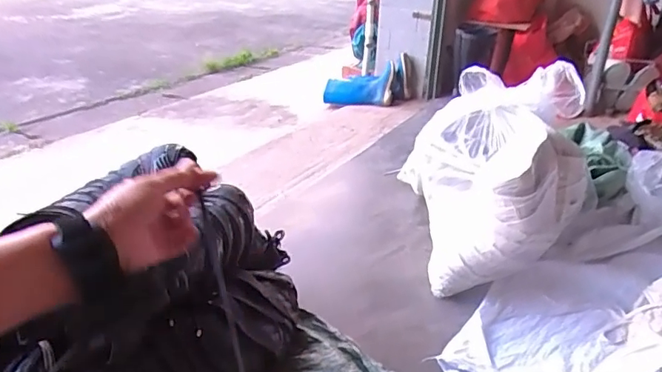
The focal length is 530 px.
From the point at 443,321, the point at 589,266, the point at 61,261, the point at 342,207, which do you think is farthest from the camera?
the point at 342,207

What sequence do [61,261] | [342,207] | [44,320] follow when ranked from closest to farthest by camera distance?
[61,261]
[44,320]
[342,207]

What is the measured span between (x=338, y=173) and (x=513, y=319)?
2.853ft

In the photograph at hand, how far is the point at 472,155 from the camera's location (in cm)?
128.7

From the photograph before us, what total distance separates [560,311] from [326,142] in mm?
1077

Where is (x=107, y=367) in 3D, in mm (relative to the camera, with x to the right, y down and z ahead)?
(-339, 275, 803)

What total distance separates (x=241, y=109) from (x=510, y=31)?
50.80 inches

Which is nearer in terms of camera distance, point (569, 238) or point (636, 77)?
point (569, 238)

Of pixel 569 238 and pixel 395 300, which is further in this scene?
pixel 569 238

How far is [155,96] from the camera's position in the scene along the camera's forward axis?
268.5 cm

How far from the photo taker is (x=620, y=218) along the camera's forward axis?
1535mm

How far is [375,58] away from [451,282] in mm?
1652

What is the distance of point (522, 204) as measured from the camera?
1.176 metres

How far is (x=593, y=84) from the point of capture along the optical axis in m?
2.531

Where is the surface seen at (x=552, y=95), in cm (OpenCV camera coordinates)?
(56.0, -22.7, 133.5)

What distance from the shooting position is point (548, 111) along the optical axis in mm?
1345

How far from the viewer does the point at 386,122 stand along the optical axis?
2.228 m

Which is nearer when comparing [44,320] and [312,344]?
[44,320]

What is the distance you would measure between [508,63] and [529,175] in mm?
1618

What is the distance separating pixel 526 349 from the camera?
1.102m

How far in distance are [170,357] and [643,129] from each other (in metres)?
2.067

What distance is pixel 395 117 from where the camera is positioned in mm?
2304

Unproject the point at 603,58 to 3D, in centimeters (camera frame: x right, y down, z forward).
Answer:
(127.6, -59.6, 248.0)
